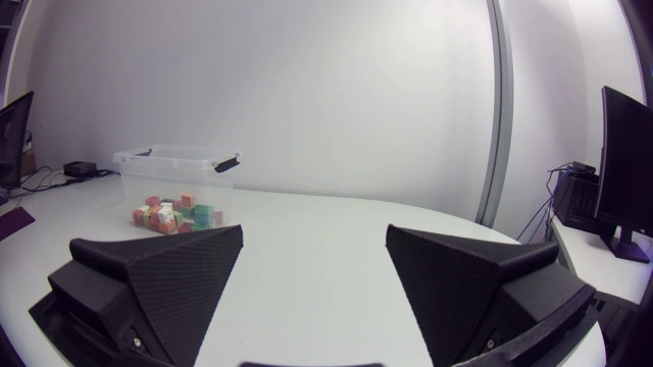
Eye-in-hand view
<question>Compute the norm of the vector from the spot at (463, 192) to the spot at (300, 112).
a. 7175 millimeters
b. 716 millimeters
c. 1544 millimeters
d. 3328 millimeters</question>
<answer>b. 716 millimeters</answer>
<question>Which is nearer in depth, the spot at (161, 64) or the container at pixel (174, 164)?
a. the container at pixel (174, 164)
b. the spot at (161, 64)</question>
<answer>a. the container at pixel (174, 164)</answer>
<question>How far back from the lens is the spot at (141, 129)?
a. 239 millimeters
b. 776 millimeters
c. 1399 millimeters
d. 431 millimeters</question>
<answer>b. 776 millimeters</answer>
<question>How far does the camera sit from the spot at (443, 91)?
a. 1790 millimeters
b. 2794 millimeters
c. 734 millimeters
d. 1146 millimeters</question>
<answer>c. 734 millimeters</answer>
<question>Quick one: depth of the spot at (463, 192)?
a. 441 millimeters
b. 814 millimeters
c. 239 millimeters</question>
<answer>b. 814 millimeters</answer>
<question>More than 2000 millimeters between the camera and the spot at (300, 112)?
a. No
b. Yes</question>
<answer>a. No</answer>
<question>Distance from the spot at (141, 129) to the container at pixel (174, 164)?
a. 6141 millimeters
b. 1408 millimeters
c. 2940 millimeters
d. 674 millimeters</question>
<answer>d. 674 millimeters</answer>
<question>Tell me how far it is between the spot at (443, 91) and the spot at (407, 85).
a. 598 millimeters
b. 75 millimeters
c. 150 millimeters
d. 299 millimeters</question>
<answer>c. 150 millimeters</answer>
